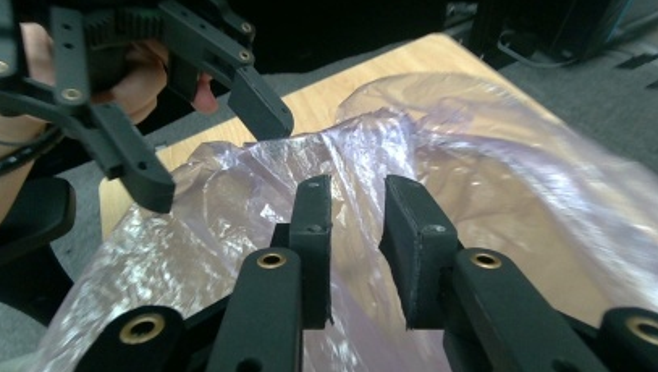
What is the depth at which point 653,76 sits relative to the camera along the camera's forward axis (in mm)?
1315

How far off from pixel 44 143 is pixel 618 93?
168.0 cm

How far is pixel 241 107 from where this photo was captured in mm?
174

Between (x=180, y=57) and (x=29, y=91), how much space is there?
3.02 inches

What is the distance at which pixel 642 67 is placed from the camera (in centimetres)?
134.9

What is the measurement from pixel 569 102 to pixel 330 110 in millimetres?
1195

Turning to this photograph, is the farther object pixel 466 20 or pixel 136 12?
pixel 466 20

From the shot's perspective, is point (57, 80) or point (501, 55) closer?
point (57, 80)

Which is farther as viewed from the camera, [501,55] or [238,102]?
[501,55]

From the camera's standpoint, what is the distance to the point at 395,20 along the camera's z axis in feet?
4.73

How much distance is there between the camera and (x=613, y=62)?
4.538ft

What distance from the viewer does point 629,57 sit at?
138.7cm

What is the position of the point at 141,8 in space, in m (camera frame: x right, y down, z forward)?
(-0.086, -0.081, 0.159)

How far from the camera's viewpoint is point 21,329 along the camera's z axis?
1.04 m

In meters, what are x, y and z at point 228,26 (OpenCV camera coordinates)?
(-0.050, -0.080, 0.176)

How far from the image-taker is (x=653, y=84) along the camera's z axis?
129.5 cm

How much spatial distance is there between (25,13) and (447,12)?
5.751 ft

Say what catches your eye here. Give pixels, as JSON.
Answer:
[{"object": "bag", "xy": [474, 170]}]
